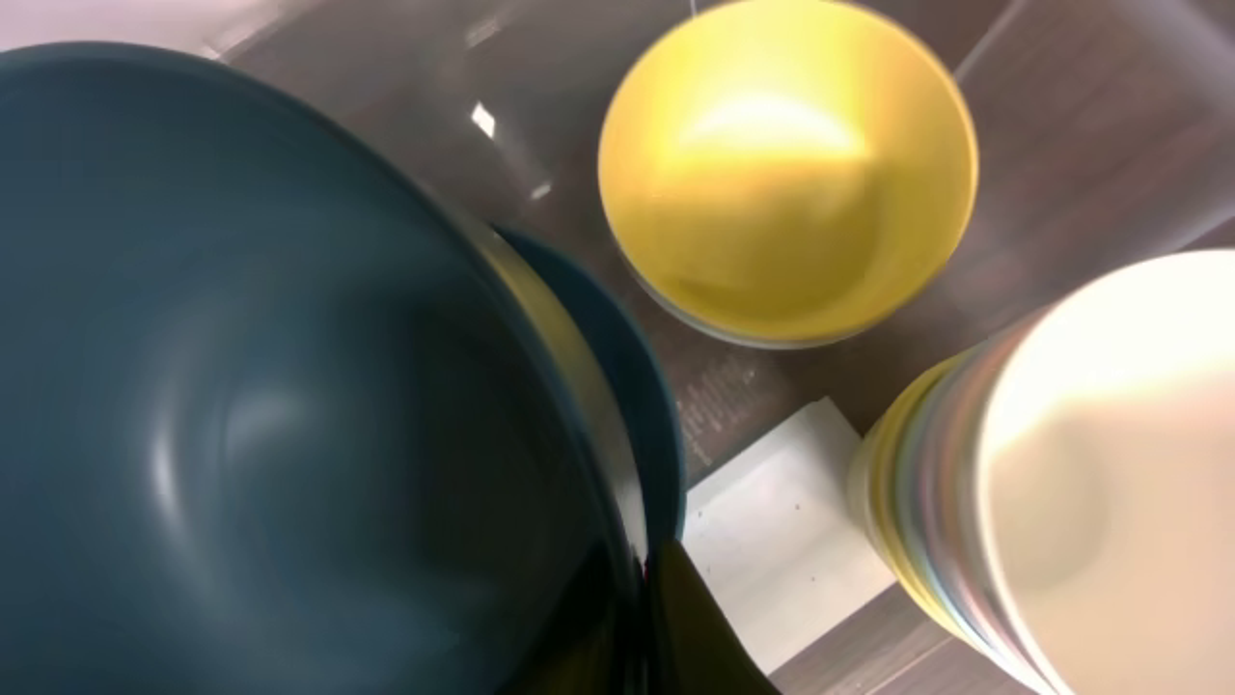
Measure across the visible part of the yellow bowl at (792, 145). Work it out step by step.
Real span: about 11.9 cm
Opposite edges: (599, 172), (975, 172)
Apparent span = 975 - 599 = 376 px
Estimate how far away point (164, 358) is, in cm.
13.8
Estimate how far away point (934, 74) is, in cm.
20.1
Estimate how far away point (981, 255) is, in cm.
25.7
